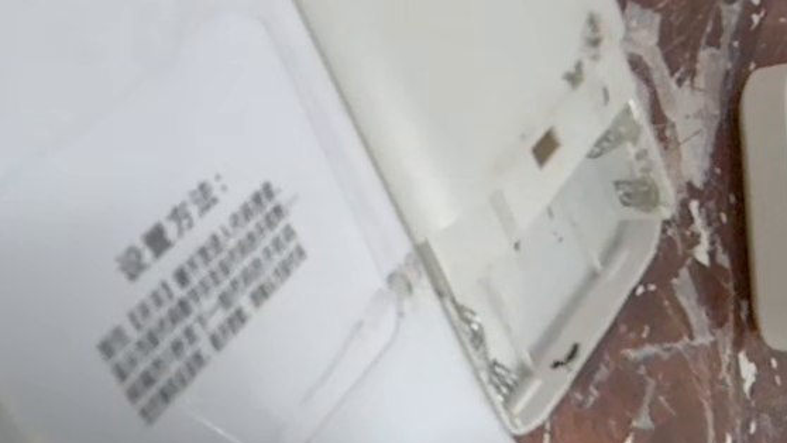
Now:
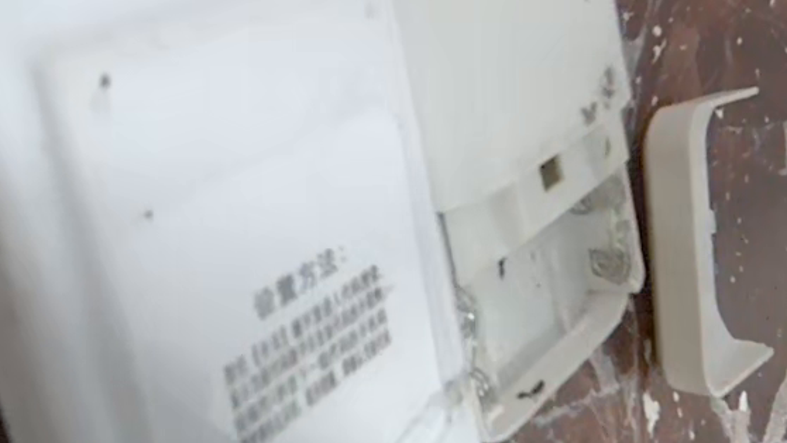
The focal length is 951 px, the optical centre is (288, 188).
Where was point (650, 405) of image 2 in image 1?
[746, 366]
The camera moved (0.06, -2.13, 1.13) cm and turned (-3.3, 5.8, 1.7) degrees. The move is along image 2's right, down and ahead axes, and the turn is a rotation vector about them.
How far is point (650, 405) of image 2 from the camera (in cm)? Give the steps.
In image 1: (746, 366)
Lens distortion: small, but non-square pixels can throw off triangulation
Estimated depth ≈ 19.3 cm
